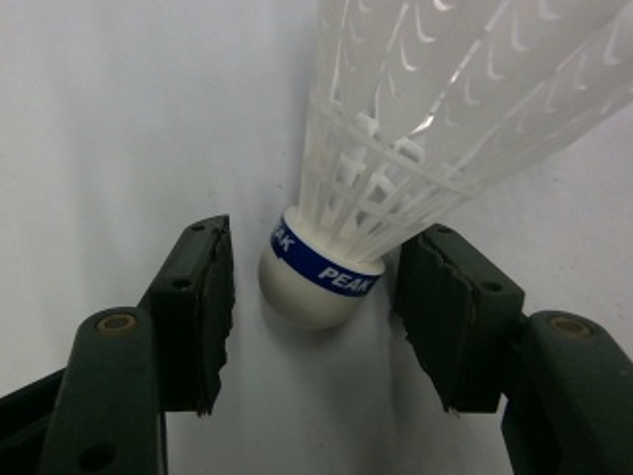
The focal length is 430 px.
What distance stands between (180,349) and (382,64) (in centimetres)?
5.3

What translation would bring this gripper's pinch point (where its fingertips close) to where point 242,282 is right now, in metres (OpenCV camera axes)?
(-0.019, 0.004, 0.000)

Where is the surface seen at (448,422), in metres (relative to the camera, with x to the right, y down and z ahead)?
(0.031, 0.045, 0.106)

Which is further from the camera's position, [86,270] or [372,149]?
[86,270]

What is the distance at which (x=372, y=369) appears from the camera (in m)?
0.11

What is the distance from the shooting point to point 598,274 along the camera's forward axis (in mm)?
103

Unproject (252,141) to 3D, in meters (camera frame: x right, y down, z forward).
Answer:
(-0.018, -0.026, 0.115)

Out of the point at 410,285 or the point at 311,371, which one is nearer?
the point at 410,285

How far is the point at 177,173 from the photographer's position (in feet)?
0.39

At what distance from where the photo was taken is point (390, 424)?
0.356 feet

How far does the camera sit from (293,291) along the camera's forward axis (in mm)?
81

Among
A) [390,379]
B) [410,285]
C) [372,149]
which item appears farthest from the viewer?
[390,379]

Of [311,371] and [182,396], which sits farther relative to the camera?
[311,371]

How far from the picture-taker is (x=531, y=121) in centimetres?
5.4

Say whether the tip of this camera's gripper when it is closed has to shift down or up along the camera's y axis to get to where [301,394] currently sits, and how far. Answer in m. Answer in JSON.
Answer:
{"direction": "down", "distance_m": 0.033}

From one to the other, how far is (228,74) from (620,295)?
0.360 feet

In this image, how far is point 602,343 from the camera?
57 millimetres

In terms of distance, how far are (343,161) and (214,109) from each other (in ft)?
0.22

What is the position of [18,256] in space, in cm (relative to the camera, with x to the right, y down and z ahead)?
(-9.2, 0.6, 12.4)

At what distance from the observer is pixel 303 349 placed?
0.367 feet

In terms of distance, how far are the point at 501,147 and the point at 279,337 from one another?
76mm

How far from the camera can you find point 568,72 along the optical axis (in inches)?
1.99

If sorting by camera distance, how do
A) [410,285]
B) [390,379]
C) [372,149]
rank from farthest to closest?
[390,379]
[410,285]
[372,149]

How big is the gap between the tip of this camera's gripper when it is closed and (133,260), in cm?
5.2

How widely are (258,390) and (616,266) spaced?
90 mm

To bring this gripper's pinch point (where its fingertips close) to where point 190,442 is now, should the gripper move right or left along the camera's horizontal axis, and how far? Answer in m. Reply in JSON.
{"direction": "left", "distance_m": 0.034}

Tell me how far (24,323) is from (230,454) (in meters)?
0.07
